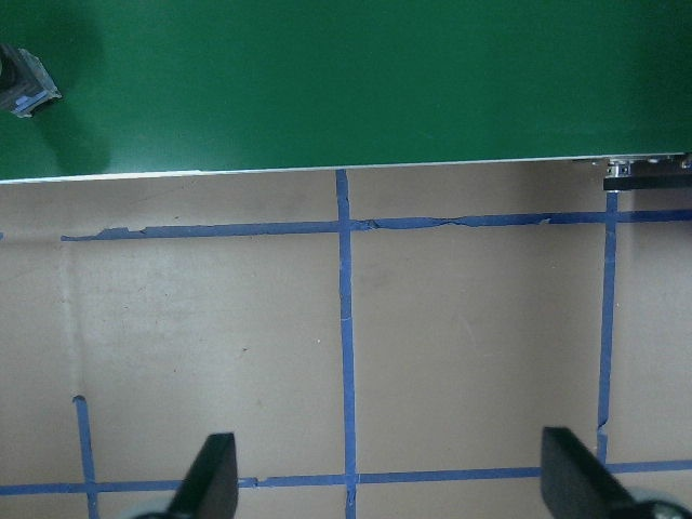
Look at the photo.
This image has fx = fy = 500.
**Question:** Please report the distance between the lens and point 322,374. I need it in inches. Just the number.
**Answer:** 18.2

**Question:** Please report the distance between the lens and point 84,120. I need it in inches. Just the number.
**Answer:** 14.2

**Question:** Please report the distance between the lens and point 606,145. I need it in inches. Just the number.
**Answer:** 14.4

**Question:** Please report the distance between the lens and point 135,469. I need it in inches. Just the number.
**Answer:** 18.6

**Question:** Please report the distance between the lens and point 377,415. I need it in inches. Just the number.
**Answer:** 18.4

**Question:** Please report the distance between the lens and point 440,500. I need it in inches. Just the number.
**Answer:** 18.9

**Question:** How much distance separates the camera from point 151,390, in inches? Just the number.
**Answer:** 18.2

